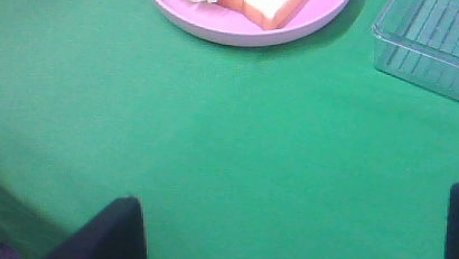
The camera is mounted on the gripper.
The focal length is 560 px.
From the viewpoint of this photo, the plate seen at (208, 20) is 494 mm away.
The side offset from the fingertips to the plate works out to 61 mm to the left.
